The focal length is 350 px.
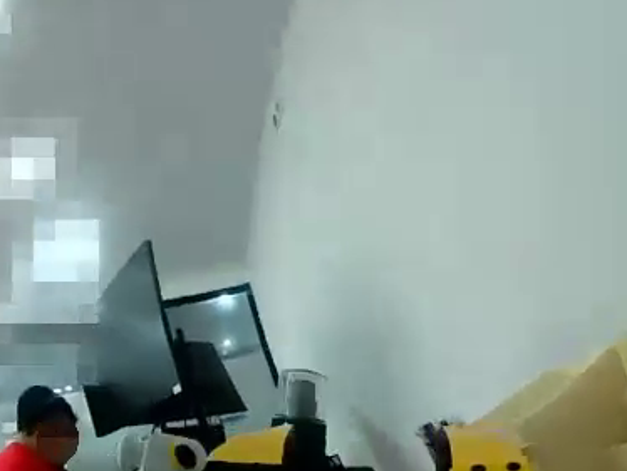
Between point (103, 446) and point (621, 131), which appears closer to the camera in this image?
point (621, 131)

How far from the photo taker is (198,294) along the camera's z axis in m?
2.76

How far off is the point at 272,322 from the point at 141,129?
1496mm

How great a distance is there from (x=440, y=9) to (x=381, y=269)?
659 mm

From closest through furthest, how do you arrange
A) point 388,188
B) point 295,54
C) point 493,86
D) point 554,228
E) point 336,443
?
point 554,228 < point 493,86 < point 388,188 < point 295,54 < point 336,443

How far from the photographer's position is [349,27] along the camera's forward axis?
0.91 meters

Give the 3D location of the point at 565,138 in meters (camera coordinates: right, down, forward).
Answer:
(0.344, -0.148, 0.391)

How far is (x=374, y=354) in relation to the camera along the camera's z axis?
1.04 meters

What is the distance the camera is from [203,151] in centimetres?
178.8

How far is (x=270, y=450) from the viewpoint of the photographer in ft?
0.27

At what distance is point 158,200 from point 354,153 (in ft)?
4.58

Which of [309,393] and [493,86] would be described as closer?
[309,393]

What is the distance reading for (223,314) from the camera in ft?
8.90

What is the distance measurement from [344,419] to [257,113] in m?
1.52

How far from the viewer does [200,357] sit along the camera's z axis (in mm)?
1316

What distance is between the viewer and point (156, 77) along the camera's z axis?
134.9cm

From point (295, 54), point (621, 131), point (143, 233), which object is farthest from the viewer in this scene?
point (143, 233)

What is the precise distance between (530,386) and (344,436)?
1.32 metres

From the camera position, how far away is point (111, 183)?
5.545 feet

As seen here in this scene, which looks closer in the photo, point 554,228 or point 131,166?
point 554,228

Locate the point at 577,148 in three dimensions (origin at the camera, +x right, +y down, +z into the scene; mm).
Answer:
(352, -131, 376)

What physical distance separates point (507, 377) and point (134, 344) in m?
0.79

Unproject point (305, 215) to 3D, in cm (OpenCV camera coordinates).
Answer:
(-3.1, -8.0, 141.3)
